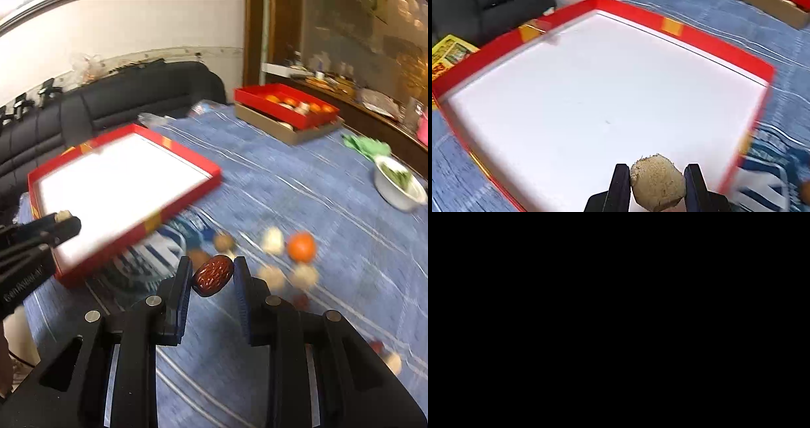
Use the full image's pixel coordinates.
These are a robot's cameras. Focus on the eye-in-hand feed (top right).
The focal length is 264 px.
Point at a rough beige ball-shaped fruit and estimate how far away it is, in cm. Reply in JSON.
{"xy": [658, 190], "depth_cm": 11.2}
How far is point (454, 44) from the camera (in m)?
0.66
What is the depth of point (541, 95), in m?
0.23
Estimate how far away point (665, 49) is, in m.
0.31
